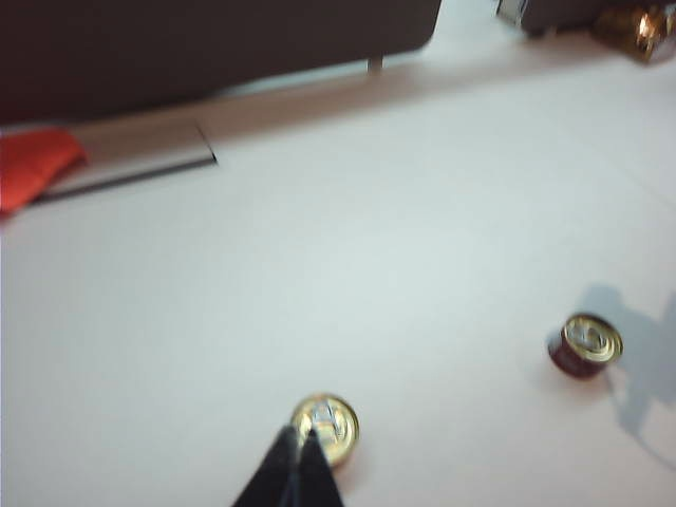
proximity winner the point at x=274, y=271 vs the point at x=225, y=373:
the point at x=225, y=373
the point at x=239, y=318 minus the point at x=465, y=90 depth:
-32.6 cm
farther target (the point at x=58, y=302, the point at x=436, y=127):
the point at x=436, y=127
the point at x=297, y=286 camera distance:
50.2 cm
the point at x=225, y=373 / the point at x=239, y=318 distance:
5.8 cm
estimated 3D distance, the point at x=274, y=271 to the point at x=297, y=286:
3.1 cm
